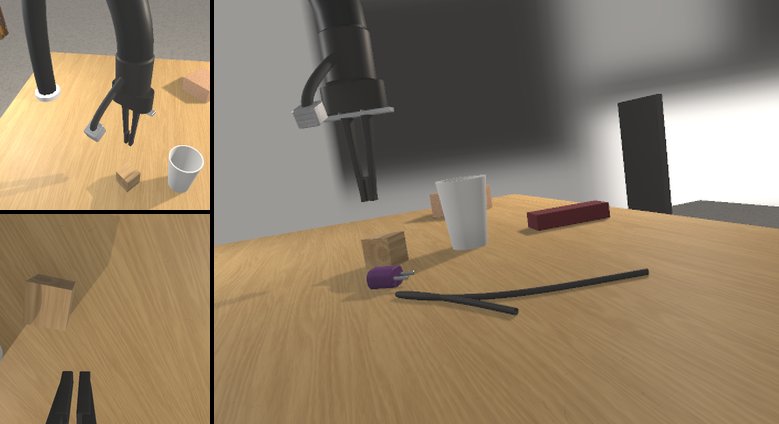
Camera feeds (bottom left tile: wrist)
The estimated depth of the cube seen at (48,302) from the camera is 6 inches.
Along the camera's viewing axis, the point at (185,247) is 7 inches out.
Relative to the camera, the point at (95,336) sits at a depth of 9 inches.
